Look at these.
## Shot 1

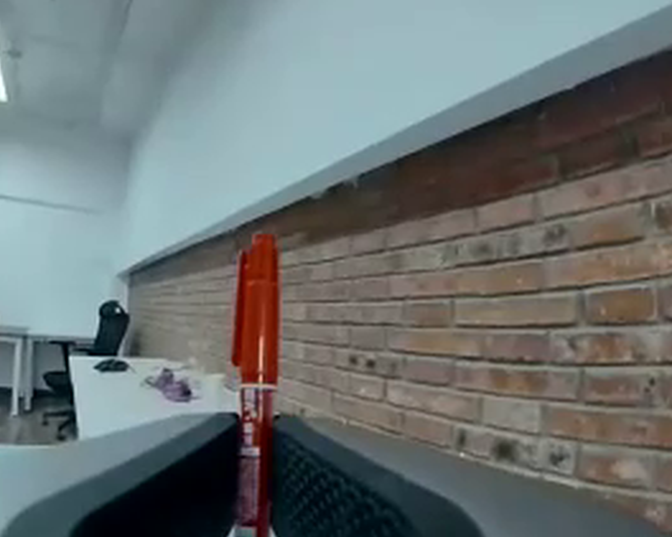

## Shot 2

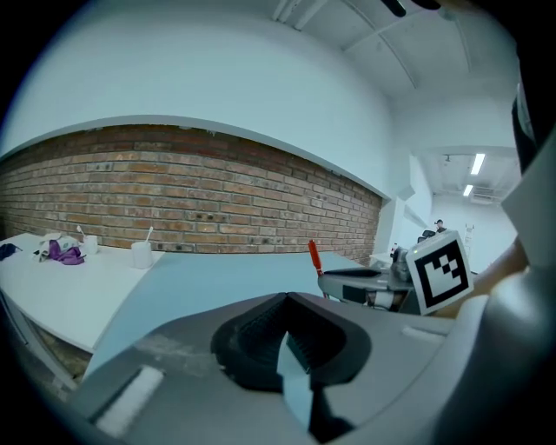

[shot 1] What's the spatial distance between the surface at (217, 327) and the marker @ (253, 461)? Approximately 157 centimeters.
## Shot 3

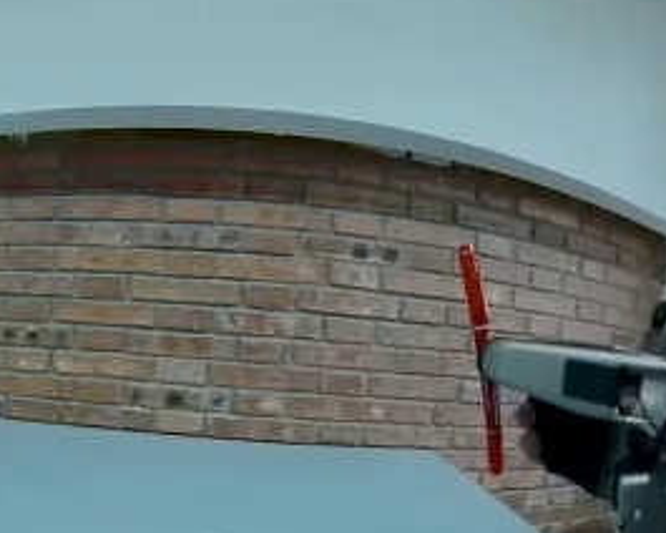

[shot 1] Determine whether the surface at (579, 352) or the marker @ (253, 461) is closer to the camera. The marker @ (253, 461) sits closer.
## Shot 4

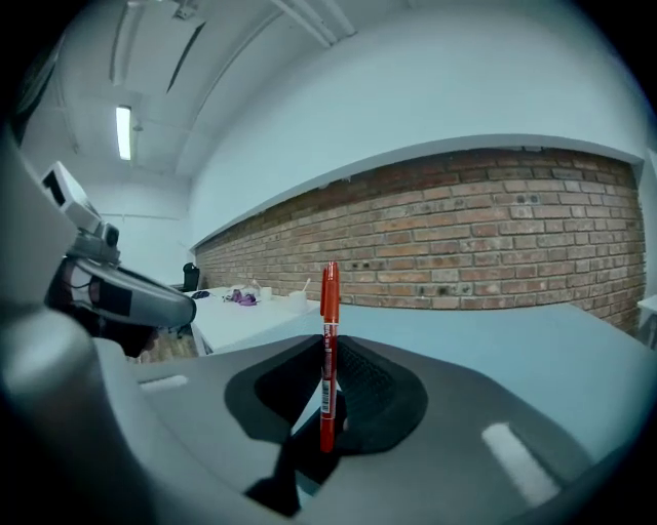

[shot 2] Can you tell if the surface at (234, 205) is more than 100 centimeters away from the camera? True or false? false
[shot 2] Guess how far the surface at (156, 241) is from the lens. 53 centimeters.
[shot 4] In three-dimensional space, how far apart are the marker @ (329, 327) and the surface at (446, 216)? Approximately 65 centimeters.
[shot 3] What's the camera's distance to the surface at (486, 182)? Approximately 95 centimeters.
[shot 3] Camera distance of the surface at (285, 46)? 70 centimeters.
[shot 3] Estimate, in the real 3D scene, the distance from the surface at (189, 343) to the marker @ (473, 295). Close to 62 centimeters.
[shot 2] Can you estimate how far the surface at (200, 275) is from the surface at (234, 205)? About 39 centimeters.
